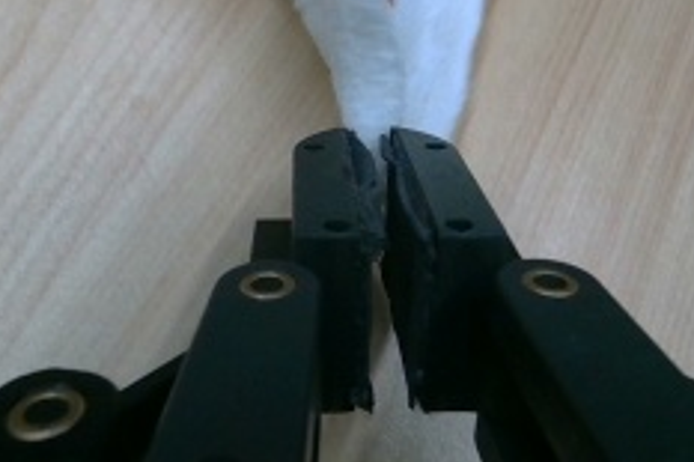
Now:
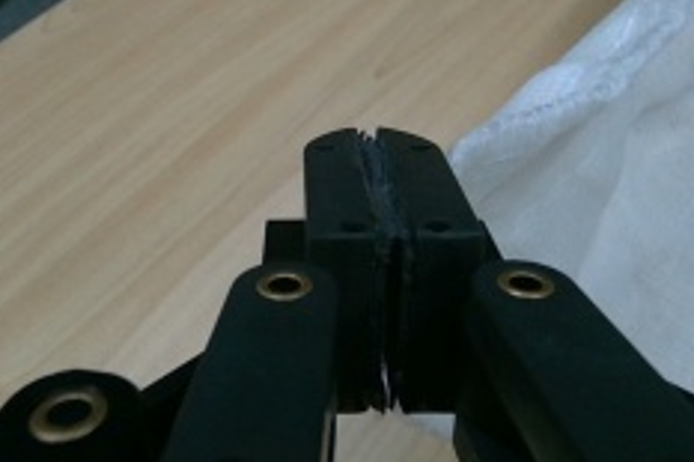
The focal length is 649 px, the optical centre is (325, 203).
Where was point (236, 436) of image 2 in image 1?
on the gripper
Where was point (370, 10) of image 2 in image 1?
out of view
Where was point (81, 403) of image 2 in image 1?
on the gripper
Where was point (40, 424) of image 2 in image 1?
on the gripper
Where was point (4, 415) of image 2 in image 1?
on the gripper
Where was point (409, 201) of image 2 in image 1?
on the gripper
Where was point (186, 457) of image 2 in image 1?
on the gripper
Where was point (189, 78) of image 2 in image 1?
out of view
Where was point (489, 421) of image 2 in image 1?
on the gripper
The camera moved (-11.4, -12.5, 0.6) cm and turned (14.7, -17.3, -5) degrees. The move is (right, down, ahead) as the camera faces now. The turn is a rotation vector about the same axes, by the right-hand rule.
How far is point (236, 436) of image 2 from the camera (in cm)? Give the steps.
In image 1: it moves with the camera, so can't triangulate
Depth by eye ≈ 5.5 cm
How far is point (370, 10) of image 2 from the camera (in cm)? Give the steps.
In image 1: out of view, so can't triangulate
Depth by eye ≈ 31.4 cm
